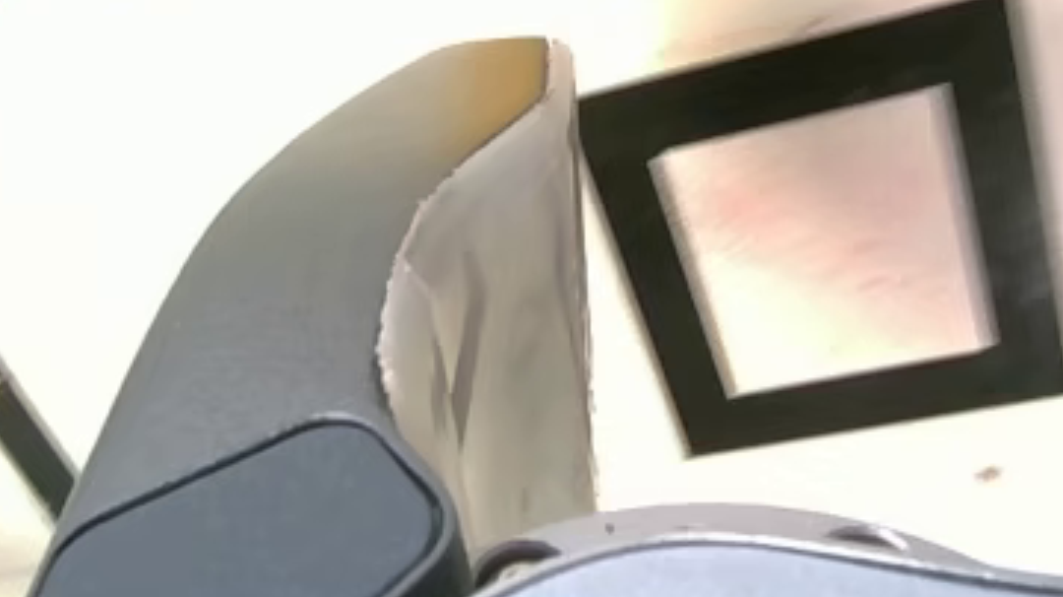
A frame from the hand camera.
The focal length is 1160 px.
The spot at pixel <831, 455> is 0 mm above the tabletop.
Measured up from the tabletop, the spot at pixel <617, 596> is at 185 mm.
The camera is 225 mm above the tabletop.
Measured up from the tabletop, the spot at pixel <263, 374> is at 168 mm.
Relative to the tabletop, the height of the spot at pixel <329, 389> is 169 mm.
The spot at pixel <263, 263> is 157 mm above the tabletop.
